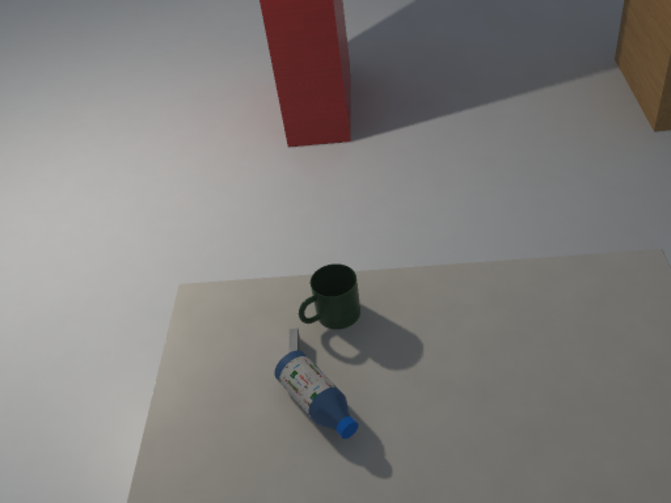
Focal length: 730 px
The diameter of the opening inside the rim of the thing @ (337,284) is 0.073 meters.
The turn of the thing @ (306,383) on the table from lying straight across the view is 53°.
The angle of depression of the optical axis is 43°.
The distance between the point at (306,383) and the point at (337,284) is 0.227 meters.
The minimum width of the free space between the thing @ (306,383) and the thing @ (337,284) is 0.068 meters.
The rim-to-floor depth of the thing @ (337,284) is 0.075 meters.
